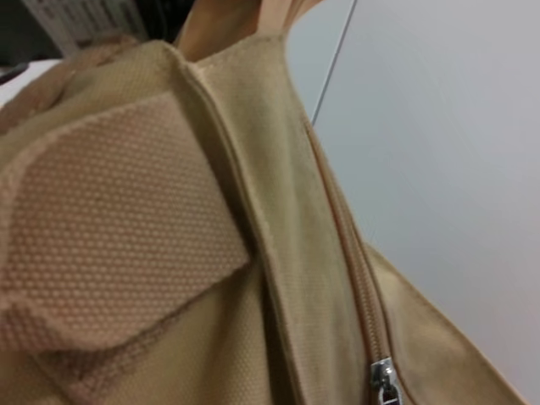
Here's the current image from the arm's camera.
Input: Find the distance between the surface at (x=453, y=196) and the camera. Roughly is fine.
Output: It's roughly 41 centimetres from the lens.
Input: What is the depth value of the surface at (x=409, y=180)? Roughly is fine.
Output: About 42 centimetres from the camera.
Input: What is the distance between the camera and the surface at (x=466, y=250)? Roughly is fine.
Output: Approximately 39 centimetres.
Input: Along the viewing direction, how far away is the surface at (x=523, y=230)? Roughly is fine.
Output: Around 38 centimetres.
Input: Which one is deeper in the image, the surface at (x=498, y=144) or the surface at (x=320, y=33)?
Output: The surface at (x=320, y=33) lies farther out.
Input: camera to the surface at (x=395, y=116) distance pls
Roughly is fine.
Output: It's roughly 44 centimetres from the lens.
